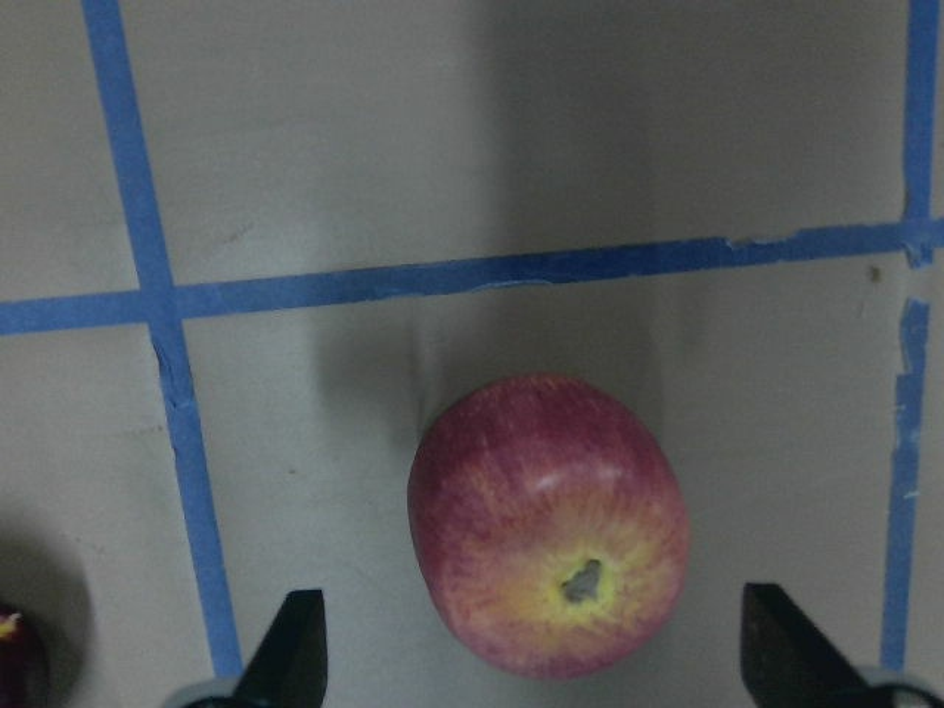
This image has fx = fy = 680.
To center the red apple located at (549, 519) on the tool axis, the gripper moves 0.5 centimetres right and 1.9 centimetres up.
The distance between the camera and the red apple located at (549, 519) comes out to 16.2 centimetres.
